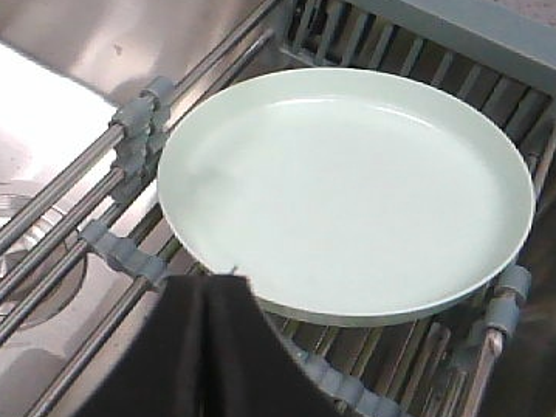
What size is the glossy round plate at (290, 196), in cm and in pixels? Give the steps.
True span ≈ 16.5 cm
Edge pixels: (158, 196), (531, 196)
Span in pixels = 531 - 158 = 373 px
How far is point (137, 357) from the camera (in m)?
0.090
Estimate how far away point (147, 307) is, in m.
0.404
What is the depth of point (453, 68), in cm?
43.5
